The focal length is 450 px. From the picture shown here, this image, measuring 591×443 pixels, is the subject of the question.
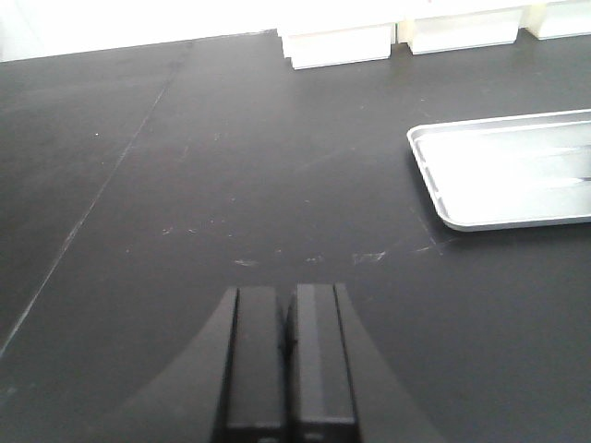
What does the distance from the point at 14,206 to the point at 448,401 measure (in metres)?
0.40

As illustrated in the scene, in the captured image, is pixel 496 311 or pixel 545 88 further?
pixel 545 88

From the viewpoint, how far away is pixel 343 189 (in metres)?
0.38

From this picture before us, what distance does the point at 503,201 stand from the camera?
0.33 metres

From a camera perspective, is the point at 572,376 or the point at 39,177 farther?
the point at 39,177

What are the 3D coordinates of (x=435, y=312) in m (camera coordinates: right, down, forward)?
(0.085, 0.063, 0.267)

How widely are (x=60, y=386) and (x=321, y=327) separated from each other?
0.23m

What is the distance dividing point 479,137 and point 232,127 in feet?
0.82

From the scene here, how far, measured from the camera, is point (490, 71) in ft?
1.71

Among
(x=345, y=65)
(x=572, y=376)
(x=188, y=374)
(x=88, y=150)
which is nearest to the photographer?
(x=188, y=374)

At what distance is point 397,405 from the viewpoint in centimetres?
7.3

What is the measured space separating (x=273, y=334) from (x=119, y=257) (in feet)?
0.92

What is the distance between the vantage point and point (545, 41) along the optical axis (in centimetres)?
57.4

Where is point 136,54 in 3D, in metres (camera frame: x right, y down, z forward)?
(-0.260, -0.255, 0.777)

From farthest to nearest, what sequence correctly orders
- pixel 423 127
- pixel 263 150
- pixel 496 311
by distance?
pixel 263 150, pixel 423 127, pixel 496 311

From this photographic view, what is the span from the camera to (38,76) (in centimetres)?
75.5

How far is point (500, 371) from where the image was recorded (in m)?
0.23

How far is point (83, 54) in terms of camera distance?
82.4 centimetres

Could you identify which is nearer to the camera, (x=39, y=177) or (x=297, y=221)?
(x=297, y=221)

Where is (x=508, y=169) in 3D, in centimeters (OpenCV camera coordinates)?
(17.3, -2.8, 36.2)

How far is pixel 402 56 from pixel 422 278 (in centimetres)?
39.4

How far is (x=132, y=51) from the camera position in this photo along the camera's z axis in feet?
2.61

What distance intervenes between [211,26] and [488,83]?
0.48 meters
